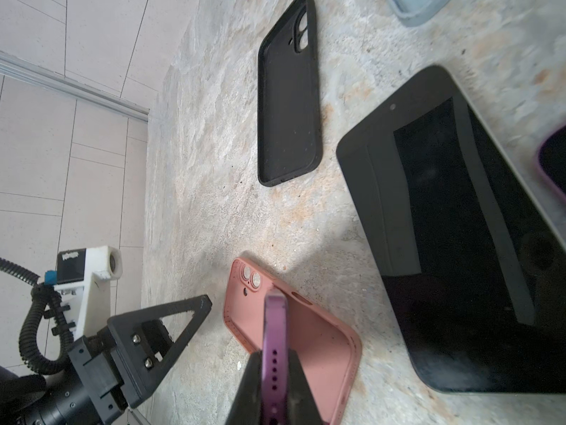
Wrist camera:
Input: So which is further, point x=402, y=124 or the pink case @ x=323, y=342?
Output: the pink case @ x=323, y=342
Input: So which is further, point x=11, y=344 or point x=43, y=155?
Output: point x=43, y=155
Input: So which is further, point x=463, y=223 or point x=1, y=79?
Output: point x=1, y=79
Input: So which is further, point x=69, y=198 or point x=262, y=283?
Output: point x=69, y=198
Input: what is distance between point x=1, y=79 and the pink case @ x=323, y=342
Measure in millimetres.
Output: ~861 mm
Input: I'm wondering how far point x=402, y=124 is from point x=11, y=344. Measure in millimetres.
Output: ~725 mm
